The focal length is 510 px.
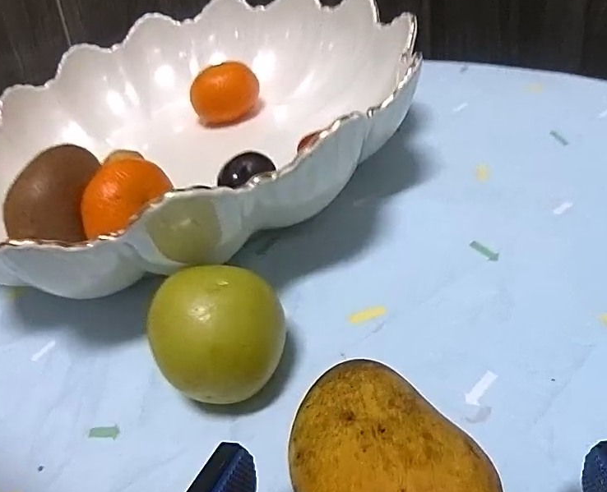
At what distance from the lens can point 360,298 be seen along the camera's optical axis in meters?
0.200

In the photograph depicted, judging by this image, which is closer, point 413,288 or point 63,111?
point 413,288

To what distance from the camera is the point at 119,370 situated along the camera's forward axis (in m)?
0.196

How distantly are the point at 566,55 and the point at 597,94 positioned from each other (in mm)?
144

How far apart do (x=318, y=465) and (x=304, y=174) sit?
10.1 cm

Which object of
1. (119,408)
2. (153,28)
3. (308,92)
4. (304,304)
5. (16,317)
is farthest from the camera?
(153,28)

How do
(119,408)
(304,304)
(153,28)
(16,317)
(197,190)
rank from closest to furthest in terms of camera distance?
1. (197,190)
2. (119,408)
3. (304,304)
4. (16,317)
5. (153,28)

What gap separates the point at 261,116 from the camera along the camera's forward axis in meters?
0.325

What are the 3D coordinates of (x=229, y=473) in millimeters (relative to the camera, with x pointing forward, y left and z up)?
(101, 18, -48)

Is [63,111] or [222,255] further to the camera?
[63,111]

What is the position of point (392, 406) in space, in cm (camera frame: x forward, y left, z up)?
(12.8, -2.3, -4.3)

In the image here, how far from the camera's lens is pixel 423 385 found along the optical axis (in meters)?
0.164

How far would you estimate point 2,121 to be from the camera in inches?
11.74

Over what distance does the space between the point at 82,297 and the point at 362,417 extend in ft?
0.425

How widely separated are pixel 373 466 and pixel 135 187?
0.156 meters

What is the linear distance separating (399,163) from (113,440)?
7.71 inches

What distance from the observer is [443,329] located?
180mm

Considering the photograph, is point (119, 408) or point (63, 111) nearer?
point (119, 408)

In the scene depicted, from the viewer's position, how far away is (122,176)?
21.4 cm

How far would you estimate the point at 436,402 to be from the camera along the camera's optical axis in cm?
15.8

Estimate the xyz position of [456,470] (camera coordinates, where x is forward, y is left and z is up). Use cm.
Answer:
(10.6, -3.5, -5.2)

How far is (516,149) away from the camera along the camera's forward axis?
264 millimetres

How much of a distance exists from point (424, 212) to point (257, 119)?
0.463 ft
